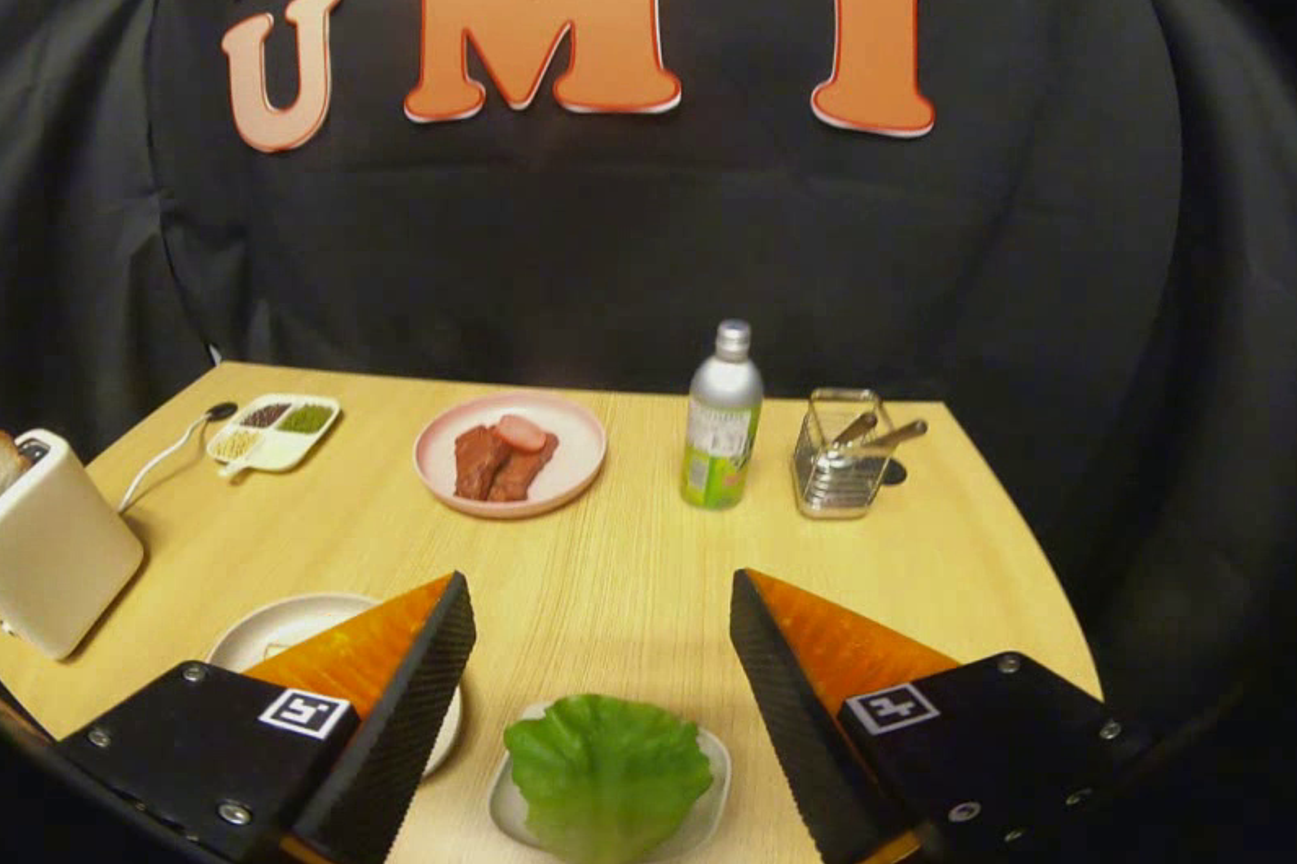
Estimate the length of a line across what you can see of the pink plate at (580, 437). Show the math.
Real size ~ 20.5 cm
Opposite edges: (413, 454), (603, 454)
Size in pixels = 603 - 413 = 190 px
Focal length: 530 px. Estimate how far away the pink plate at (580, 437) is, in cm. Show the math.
Depth = focal length * real size / size in pixels = 530 * 20.5 / 190 = 57.2 cm
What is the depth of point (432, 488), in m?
0.472
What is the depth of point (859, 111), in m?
0.498
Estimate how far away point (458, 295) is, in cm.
76.9
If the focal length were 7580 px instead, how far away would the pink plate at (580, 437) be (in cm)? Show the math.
Depth = focal length * real size / size in pixels = 7580 * 20.5 / 190 = 817.8 cm
